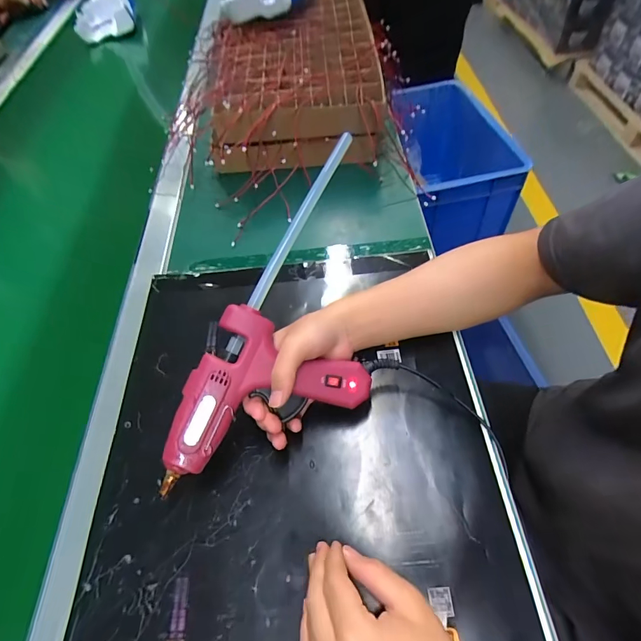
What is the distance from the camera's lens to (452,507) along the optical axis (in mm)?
332

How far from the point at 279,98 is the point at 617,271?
46.7 cm

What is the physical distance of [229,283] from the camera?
500mm

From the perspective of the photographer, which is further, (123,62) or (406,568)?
(123,62)

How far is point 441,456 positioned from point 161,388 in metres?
0.29

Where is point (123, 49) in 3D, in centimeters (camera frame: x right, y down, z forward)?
(-55.9, -76.9, 112.4)

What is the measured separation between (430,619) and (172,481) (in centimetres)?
21.5

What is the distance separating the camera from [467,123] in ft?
3.66

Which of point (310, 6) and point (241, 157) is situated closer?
point (241, 157)

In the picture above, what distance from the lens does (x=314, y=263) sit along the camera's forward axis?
505 millimetres

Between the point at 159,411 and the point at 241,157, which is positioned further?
the point at 241,157

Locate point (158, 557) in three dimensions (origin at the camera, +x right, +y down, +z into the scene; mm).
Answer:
(-135, 197, 328)

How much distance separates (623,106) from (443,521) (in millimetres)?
2119

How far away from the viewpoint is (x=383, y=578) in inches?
10.57

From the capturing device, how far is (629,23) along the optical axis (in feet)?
5.44

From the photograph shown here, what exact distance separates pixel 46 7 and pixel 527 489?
174.5cm

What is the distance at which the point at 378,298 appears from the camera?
0.39 metres

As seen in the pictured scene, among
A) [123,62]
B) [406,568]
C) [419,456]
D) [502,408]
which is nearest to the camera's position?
[406,568]

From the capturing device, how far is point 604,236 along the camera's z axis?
0.33 m

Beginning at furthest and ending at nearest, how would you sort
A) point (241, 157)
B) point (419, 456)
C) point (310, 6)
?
point (310, 6)
point (241, 157)
point (419, 456)

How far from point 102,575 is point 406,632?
245mm

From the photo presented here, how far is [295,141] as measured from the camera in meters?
0.58

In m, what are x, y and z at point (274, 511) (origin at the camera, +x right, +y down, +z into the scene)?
(-0.040, 0.165, 0.341)
